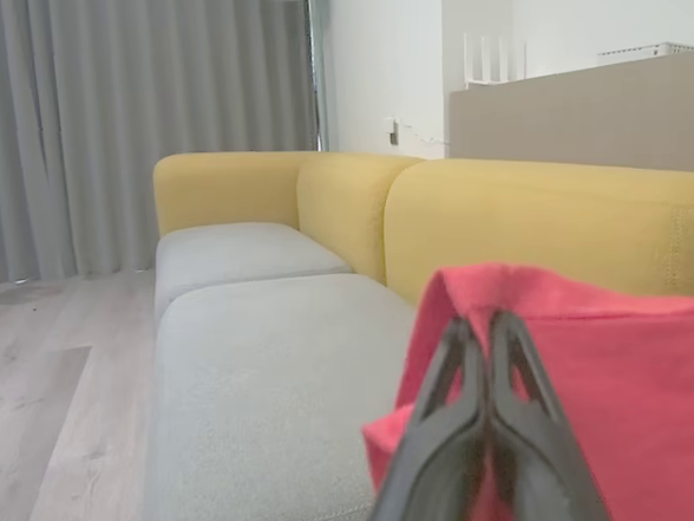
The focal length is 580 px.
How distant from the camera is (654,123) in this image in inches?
40.97

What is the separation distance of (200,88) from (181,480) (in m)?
3.29

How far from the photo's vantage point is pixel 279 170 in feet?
9.60

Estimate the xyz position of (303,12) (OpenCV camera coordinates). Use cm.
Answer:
(-25.0, -154.1, 376.6)

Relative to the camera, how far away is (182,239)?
8.316ft

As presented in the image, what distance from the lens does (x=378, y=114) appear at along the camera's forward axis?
2665mm

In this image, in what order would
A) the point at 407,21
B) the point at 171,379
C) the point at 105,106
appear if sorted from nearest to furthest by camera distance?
the point at 171,379 < the point at 407,21 < the point at 105,106

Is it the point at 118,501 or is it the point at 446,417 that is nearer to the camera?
the point at 446,417

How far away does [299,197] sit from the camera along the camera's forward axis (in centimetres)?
287.5

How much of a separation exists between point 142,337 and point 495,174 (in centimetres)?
173.0

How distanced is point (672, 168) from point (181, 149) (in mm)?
3160

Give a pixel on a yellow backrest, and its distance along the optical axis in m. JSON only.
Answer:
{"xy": [598, 225], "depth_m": 0.794}

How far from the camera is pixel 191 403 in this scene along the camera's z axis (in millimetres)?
932

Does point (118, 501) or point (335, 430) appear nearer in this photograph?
point (335, 430)

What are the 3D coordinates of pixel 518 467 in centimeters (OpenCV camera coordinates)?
(2.2, 2.6, 7.0)

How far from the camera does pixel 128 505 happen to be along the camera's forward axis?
4.235ft

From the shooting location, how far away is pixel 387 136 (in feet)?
8.41

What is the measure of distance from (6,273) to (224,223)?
1.42 metres
